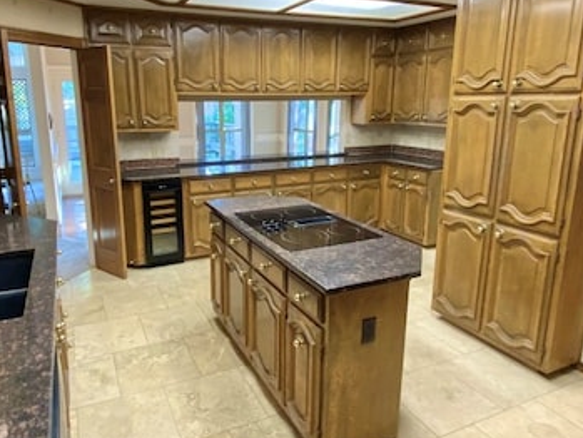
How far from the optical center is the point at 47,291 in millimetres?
1637

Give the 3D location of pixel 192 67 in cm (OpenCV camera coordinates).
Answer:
(-100, -151, 410)

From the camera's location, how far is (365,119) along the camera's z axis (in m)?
5.19

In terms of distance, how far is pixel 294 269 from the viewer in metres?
1.88

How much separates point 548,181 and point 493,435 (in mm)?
1364

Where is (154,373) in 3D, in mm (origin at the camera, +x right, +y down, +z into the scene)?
(-847, 926, 2610)

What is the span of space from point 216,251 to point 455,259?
1.67 metres

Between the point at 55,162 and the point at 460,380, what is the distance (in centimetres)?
531

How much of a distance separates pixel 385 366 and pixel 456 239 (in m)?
1.41

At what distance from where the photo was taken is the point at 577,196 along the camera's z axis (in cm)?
249

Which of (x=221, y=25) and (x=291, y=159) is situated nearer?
(x=221, y=25)

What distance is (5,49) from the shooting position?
8.73 ft

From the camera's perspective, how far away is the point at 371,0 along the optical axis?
3471 millimetres

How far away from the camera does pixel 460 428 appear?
92.1 inches

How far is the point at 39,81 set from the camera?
4535 millimetres

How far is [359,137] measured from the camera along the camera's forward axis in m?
5.53

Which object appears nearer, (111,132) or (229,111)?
(111,132)

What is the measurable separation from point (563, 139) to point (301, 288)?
1.67 m

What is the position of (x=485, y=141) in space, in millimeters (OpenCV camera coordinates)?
(1203, -507, 2847)

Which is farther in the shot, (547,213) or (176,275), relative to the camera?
(176,275)

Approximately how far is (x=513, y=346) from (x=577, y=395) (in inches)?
14.7

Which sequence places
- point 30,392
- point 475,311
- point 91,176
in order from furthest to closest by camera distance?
1. point 91,176
2. point 475,311
3. point 30,392

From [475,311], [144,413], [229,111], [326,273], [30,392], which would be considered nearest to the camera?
[30,392]
